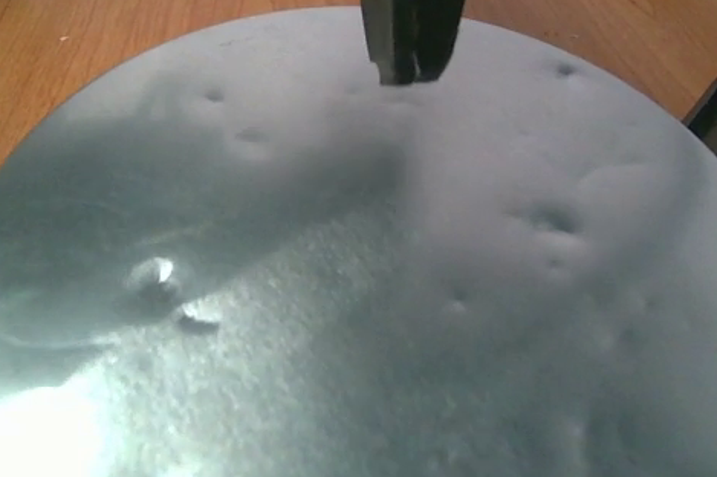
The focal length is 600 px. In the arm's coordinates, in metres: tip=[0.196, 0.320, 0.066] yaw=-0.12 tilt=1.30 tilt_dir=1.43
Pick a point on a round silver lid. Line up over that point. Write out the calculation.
Round silver lid: at (268, 289)
Spot straight below the gripper: (378, 377)
Gap right in the picture ≈ -0.013 m
Gap up in the picture ≈ -0.015 m, ignoring height (the point only appears above the landing spot because of the viewpoint)
Picture right, in the arm's axes = (cos(yaw), sin(yaw)) = (cos(-0.12), sin(-0.12)) = (0.993, -0.120)
Picture up, in the arm's axes = (-sin(yaw), cos(yaw)) = (0.120, 0.993)
Move = gap right * picture right + gap up * picture up = -0.013 * (0.993, -0.120) + (-0.015) * (0.120, 0.993) = (-0.015, -0.013) m
Goal = tip + move = (0.196, 0.320) + (-0.015, -0.013) = (0.181, 0.307) m
Distance to move = sqrt((-0.015)^2 + (-0.013)^2) = 0.01985 m
Lined up already (within 0.02 m)? 0.01985 < 0.02, so yes
